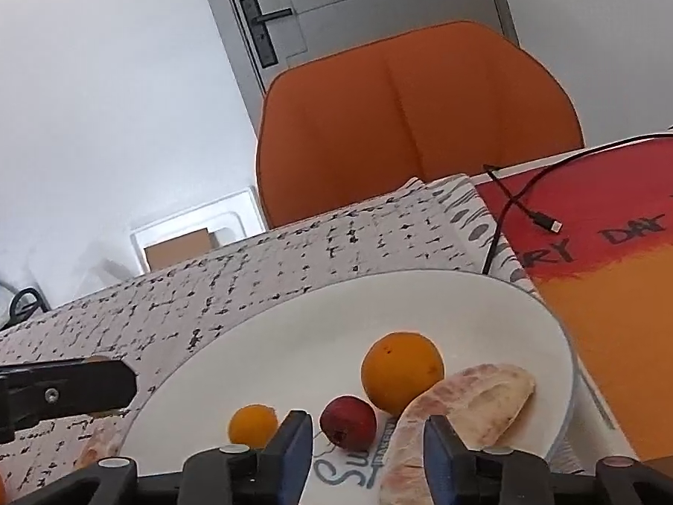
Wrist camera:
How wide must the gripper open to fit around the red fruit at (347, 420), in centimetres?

2.5 centimetres

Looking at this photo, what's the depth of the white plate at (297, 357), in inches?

12.0 inches

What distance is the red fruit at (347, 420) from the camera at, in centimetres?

23.5 centimetres

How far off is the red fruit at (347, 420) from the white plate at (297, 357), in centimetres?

7.8 centimetres

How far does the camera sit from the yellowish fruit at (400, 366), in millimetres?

240 millimetres

